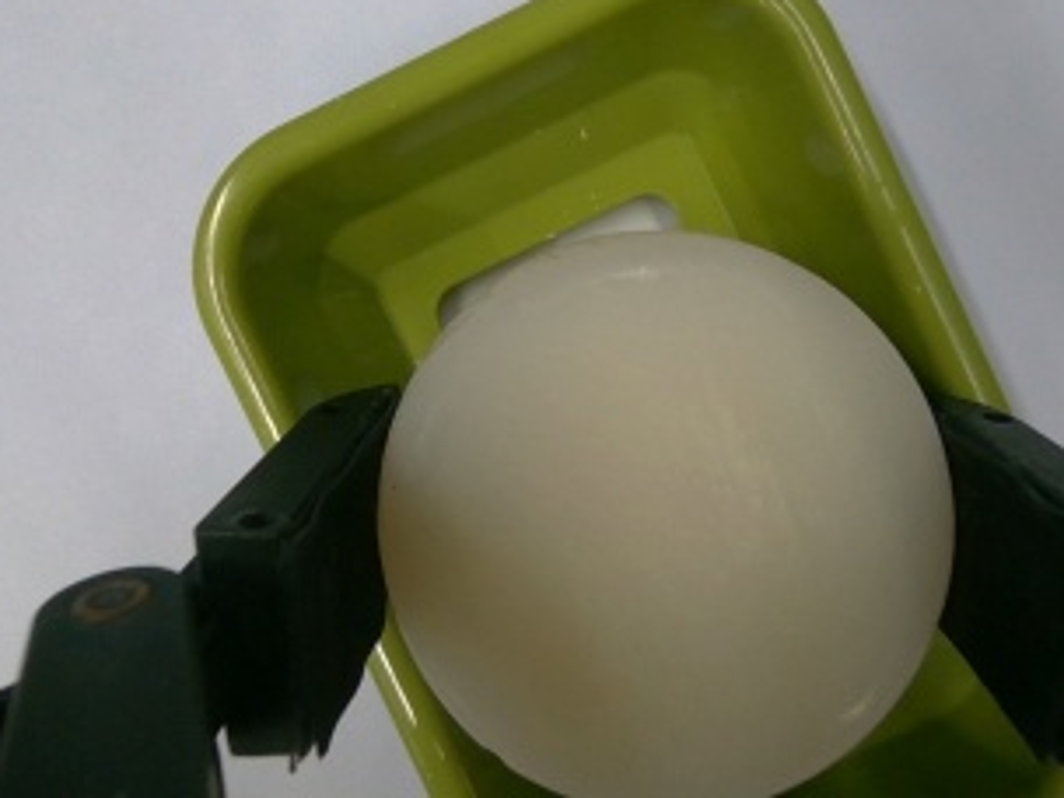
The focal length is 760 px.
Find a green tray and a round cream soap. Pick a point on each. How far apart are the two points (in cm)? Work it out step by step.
Green tray: pixel (656, 92), depth ≈ 11.9 cm
Round cream soap: pixel (666, 509), depth ≈ 7.1 cm
Gap across the image ≈ 5.7 cm
Depth gap = 11.9 − 7.1 = 4.8 cm
Total distance = √(gap across the image² + depth gap²) = √(5.7² + 4.8²) = 7.5 cm
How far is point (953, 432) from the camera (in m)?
0.081
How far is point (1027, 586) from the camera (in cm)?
7.1
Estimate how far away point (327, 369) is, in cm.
11.6
